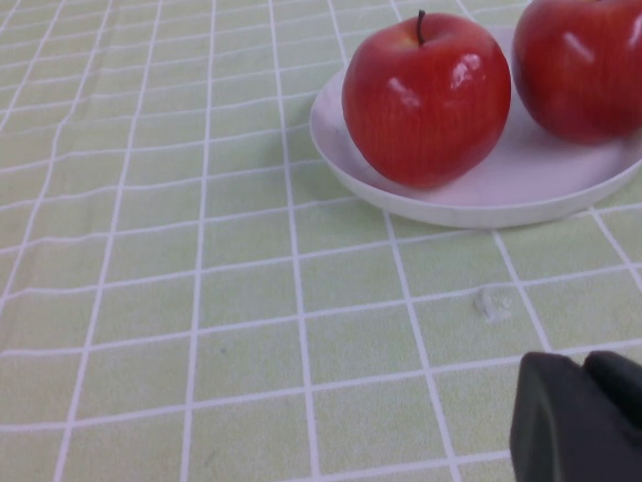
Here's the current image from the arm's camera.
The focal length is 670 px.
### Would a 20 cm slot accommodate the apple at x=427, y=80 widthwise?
yep

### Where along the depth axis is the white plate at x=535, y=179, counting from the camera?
About 34.6 cm from the camera.

